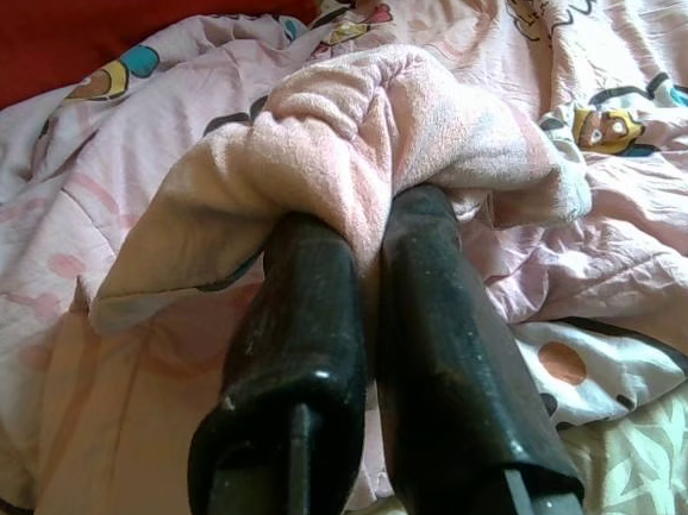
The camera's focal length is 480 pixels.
the spot at (573,497) to the spot at (233,513) straight line (millimeters) = 49
camera-to-spot at (673,394) distance (millimeters) = 315
measured depth of the spot at (424,35) (millimeters) = 515
the spot at (236,184) vs the spot at (233,513) farther = spot at (236,184)
the spot at (22,272) depth (millimeters) = 311
camera-to-spot at (442,17) distance (millimeters) = 535
the spot at (573,497) depth (millimeters) = 69
